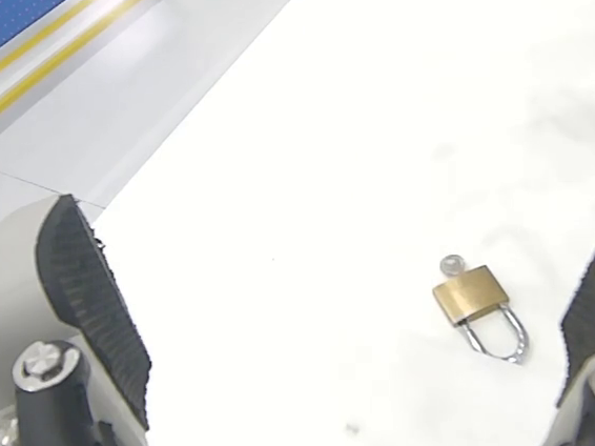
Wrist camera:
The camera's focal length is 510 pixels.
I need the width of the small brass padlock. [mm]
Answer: about 42mm
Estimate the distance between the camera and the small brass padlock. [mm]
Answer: about 361mm
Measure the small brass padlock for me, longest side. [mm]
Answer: about 94mm
